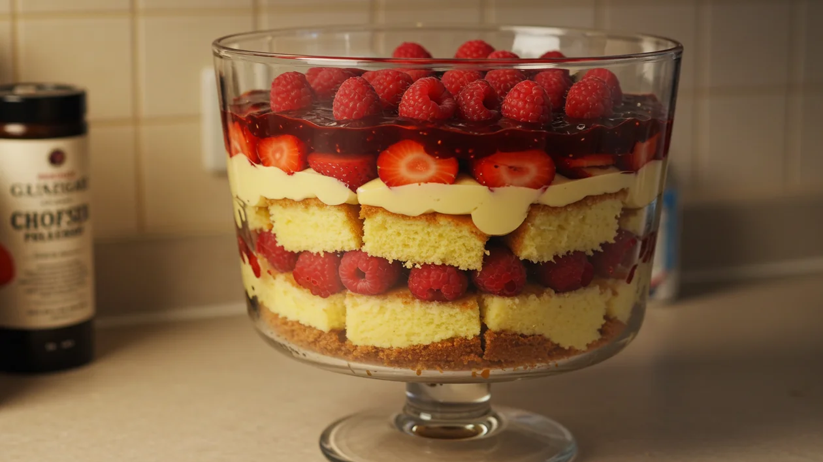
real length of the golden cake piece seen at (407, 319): 56mm
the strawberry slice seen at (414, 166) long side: 33mm
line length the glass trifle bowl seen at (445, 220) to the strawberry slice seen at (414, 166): 27mm
